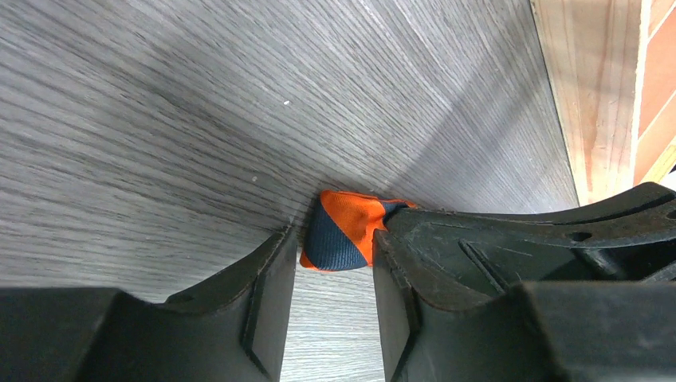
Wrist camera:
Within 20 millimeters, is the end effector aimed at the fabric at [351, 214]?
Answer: Yes
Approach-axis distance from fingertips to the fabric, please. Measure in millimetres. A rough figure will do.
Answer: Roughly 7 millimeters
